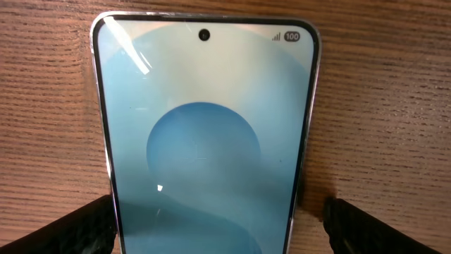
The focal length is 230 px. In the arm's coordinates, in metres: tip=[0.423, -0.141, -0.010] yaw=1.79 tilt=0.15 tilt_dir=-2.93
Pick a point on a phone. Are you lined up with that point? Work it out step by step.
Phone: at (206, 76)
Where the gripper would land: (223, 208)
Error right in the image ≈ -0.006 m
Error up in the image ≈ 0.055 m
Image right, in the arm's axes = (cos(yaw), sin(yaw)) = (cos(1.79), sin(1.79)) = (-0.217, 0.976)
Image up, in the arm's axes = (-sin(yaw), cos(yaw)) = (-0.976, -0.217)
Move = error right * image right + error up * image up = -0.006 * (-0.217, 0.976) + 0.055 * (-0.976, -0.217) = (-0.052, -0.018) m
Target = tip + move = (0.423, -0.141) + (-0.052, -0.018) = (0.371, -0.159) m
Distance to move = sqrt((-0.052)^2 + (-0.018)^2) = 0.055 m
Lined up (within 0.02 m)? 0.055 >= 0.02, so no
